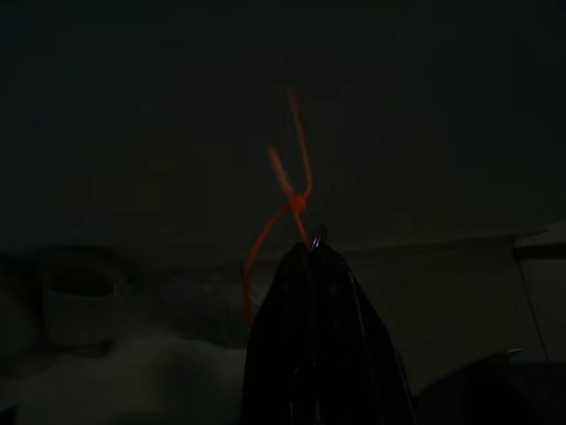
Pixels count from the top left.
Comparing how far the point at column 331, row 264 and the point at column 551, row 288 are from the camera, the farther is the point at column 551, row 288.
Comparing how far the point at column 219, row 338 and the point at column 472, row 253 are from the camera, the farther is the point at column 472, row 253.
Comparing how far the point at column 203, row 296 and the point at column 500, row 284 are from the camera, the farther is the point at column 500, row 284.
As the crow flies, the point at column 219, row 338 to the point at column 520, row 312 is 0.66m.
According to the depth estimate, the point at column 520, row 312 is 0.78m from the camera.
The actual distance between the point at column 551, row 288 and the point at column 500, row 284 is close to 0.12m.
